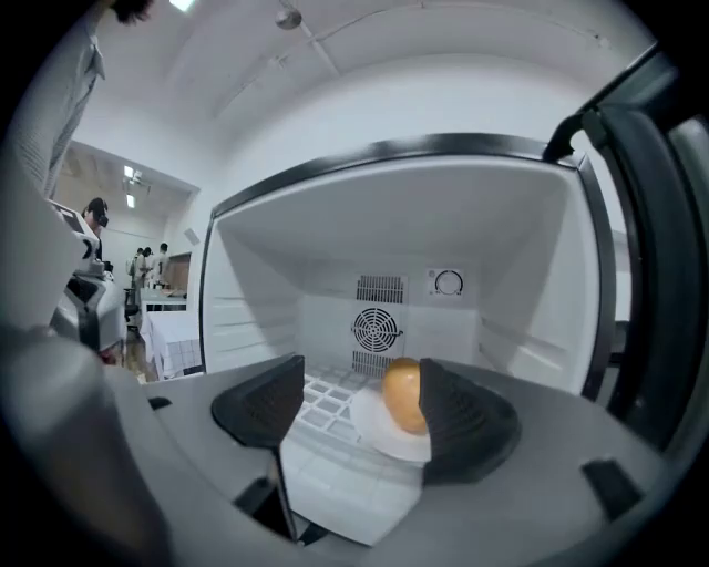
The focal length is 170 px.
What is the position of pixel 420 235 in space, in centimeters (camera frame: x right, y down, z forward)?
(7.7, -5.4, 19.9)

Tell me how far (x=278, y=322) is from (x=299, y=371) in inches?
10.23

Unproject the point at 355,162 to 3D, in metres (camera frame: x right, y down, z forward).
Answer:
(-0.003, -0.088, 0.112)

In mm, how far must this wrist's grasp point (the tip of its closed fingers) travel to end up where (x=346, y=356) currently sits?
235

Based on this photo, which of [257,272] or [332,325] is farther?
[332,325]

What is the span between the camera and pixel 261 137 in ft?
3.52

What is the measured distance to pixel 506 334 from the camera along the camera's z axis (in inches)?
5.51

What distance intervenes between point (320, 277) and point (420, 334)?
0.760 ft

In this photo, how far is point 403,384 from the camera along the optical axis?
0.507ft

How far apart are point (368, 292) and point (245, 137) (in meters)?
2.19

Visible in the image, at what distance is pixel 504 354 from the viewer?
13.7 cm

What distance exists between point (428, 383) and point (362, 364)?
0.24m

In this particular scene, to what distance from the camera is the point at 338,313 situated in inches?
13.10

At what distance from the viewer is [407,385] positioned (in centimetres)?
15.2

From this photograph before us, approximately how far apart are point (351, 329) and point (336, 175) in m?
0.27

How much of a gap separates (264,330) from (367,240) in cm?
23.9

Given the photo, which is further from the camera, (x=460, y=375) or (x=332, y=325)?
(x=332, y=325)

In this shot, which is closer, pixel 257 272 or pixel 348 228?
pixel 348 228

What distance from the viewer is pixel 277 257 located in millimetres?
293

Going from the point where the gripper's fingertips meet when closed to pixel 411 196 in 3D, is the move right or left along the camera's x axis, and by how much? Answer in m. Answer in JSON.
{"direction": "right", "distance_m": 0.051}

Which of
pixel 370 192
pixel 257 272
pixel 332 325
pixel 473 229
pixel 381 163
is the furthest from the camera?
pixel 332 325

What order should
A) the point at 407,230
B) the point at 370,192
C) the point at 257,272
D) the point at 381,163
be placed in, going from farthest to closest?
the point at 257,272
the point at 407,230
the point at 370,192
the point at 381,163

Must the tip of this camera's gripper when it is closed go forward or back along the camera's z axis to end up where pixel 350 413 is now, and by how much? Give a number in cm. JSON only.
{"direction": "forward", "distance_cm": 4.9}

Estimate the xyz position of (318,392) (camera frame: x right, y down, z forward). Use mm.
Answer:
(-54, 154, 196)

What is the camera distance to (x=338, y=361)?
32.2 centimetres

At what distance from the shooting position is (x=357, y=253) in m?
0.30

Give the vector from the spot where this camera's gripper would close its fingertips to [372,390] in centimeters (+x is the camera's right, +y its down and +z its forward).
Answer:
(2.6, 9.9, 9.5)
